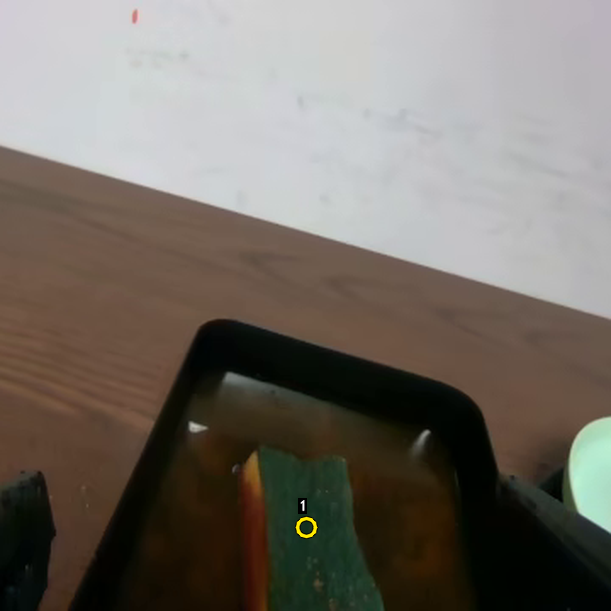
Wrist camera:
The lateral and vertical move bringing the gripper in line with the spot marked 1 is 1.7 centimeters to the right and 13.3 centimeters down.
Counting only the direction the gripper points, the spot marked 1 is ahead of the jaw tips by 11.4 centimeters.
